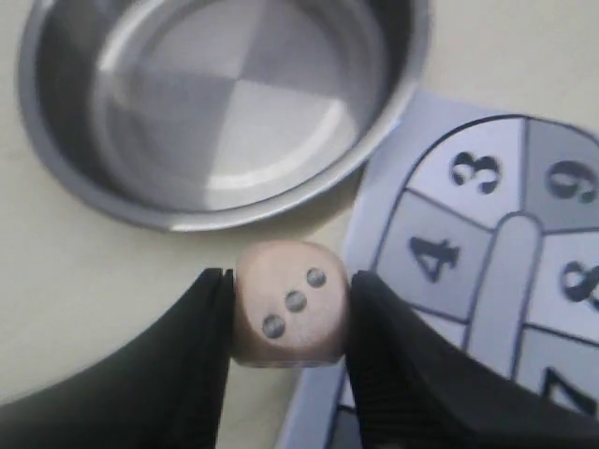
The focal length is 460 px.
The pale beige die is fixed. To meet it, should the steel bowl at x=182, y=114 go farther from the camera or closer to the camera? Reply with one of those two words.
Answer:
closer
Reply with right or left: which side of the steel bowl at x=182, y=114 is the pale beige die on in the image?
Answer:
right
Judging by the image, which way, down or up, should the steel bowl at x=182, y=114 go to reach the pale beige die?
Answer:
down
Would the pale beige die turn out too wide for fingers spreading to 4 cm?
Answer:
no
